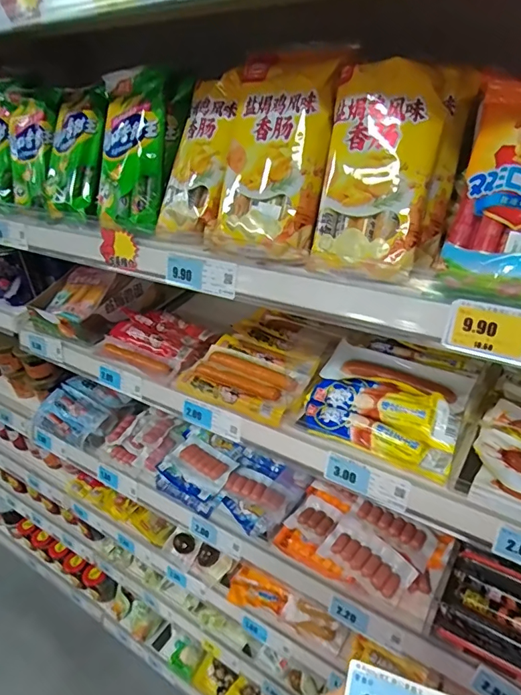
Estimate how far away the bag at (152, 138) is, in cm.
57.6
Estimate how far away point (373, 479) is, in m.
0.535
